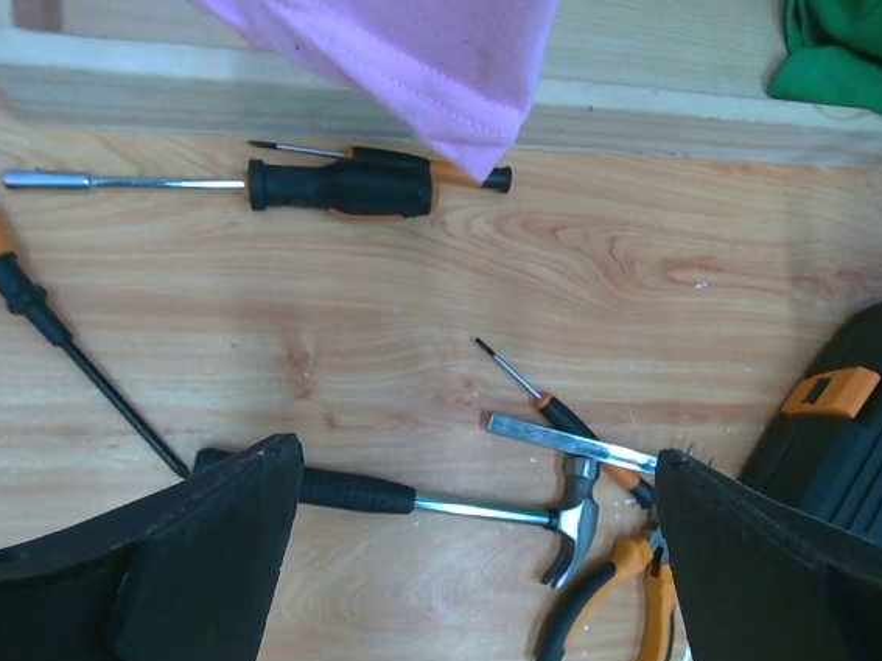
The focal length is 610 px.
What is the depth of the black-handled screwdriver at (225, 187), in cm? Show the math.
Physical span ≈ 19.7 cm
Edge pixels: (5, 184), (437, 190)
Apparent span = √((437 - 5)² + (190 - 184)²) = 432 px
Distance = focal length · physical span / apparent span = 610 · 19.7 / 432 = 27.8 cm
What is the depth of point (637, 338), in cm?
38.2
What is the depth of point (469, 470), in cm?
33.6
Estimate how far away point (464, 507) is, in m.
0.322
